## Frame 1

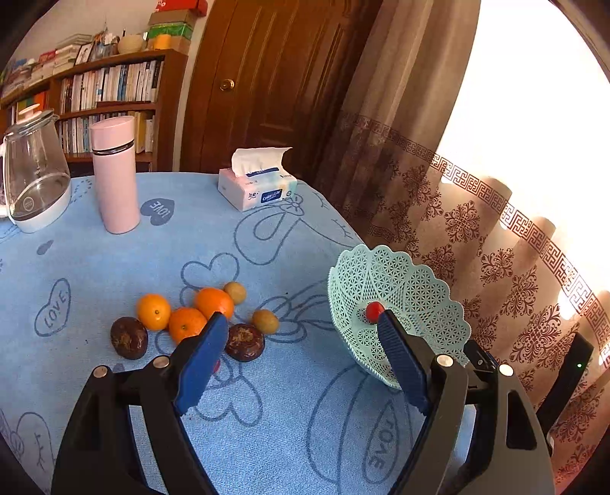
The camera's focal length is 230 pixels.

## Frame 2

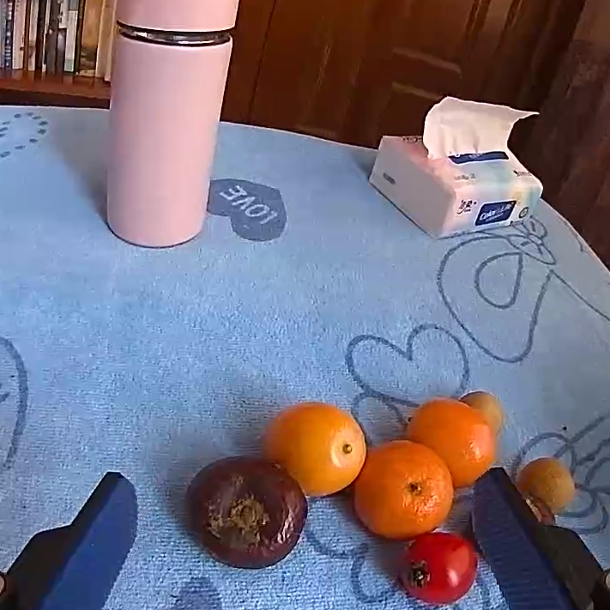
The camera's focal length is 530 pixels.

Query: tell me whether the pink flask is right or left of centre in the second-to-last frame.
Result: left
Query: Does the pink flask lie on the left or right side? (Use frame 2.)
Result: left
